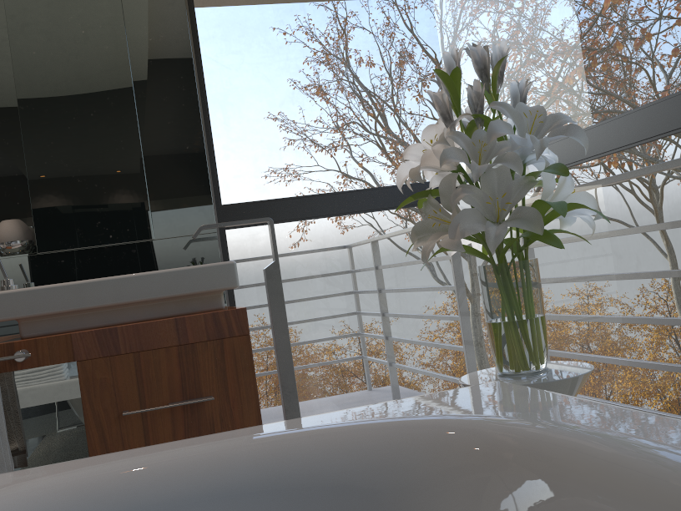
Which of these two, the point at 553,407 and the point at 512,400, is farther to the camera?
the point at 512,400

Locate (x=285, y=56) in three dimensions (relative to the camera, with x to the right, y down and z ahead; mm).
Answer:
(-404, -1468, 5464)

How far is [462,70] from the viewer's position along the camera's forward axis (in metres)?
5.23

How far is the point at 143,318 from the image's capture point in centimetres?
227

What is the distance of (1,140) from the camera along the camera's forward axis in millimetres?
2724

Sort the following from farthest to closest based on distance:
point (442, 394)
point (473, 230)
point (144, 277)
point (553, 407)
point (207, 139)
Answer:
1. point (207, 139)
2. point (144, 277)
3. point (473, 230)
4. point (442, 394)
5. point (553, 407)

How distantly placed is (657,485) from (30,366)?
1747 mm

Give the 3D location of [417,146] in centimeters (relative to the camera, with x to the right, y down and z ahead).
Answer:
(18, -26, 176)

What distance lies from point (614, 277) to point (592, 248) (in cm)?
189

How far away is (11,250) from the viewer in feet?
8.34

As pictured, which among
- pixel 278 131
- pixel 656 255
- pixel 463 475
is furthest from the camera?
pixel 278 131

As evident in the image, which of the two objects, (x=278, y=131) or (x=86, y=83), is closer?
(x=86, y=83)

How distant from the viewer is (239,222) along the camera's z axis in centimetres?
244

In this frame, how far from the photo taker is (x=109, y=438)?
2116mm

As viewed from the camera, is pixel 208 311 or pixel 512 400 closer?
pixel 512 400

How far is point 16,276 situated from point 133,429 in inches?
30.1

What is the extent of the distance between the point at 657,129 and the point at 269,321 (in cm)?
359

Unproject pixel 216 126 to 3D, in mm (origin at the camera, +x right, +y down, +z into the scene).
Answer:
(-873, -907, 5194)

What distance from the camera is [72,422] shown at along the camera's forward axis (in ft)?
7.01

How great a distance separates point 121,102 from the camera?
8.59ft

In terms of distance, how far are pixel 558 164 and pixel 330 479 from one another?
816mm

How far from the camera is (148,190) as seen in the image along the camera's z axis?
264 centimetres

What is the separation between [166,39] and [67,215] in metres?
0.73
